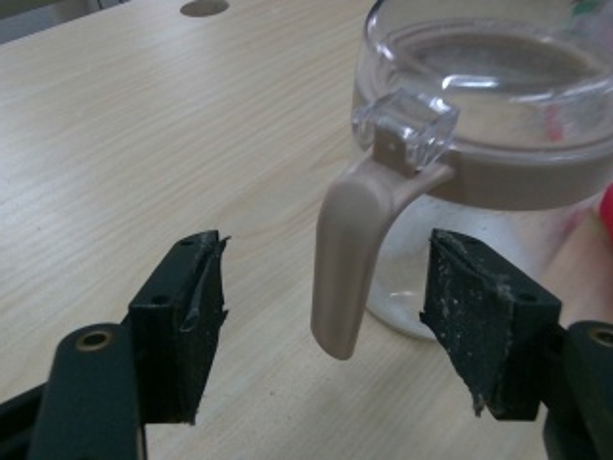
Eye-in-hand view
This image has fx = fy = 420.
<question>Please tell me the depth of the spot at <408, 388> as seen from the camera. Answer in inches. No need to be exact. Number only.</question>
<answer>6</answer>
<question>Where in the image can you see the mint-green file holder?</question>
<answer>can't see any mint-green file holder</answer>
<question>Find a beige handle. Give the pixel, then the depth in inches.</question>
<answer><353, 257>, 4 in</answer>
